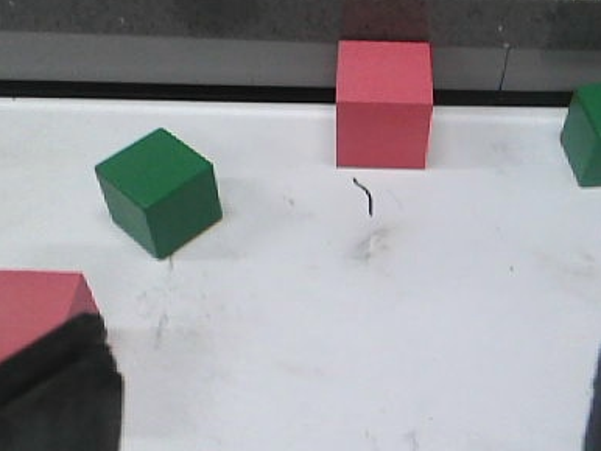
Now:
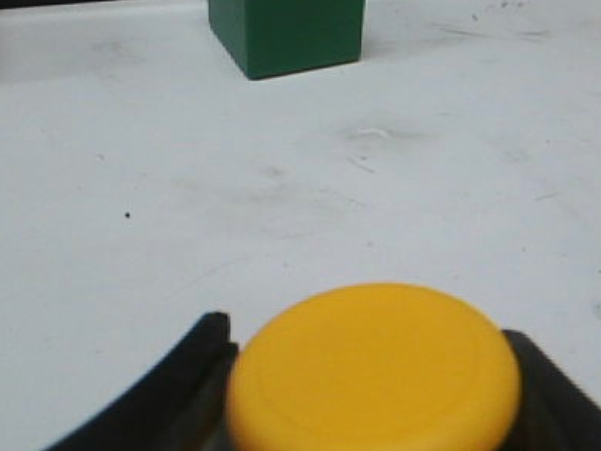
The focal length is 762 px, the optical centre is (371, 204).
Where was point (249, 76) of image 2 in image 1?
[580, 184]
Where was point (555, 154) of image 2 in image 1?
out of view
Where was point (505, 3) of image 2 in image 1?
out of view
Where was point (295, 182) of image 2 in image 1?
[599, 267]
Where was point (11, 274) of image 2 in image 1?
[460, 291]
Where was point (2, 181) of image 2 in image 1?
[451, 234]
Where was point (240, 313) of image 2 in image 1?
[564, 339]
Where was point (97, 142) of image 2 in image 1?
[495, 218]
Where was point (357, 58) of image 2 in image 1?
out of view
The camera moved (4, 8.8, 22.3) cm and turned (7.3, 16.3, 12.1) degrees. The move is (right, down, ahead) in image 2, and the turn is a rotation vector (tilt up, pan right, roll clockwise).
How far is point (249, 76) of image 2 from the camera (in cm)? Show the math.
Same point in image 1: (580, 184)
Lens distortion: small
Corrected for the turn = (580, 184) rotated by (-7.3, -16.3, -12.1) degrees = (361, 261)
Disparity in y = 261 - 76 = 185 px
Pixels from centre = 261 - 204 = 57 px
Depth = (focal length × move down - pixels from centre × move ahead) / disparity = (762 × 8.8 - 57 × 22.3) / 185 = (6705.6 - 1271.1) / 185 = 5434.5 / 185 = 29.4 cm
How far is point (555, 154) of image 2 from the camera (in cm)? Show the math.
Same point in image 1: out of view, so can't triangulate
Depth by eye ≈ 27.6 cm
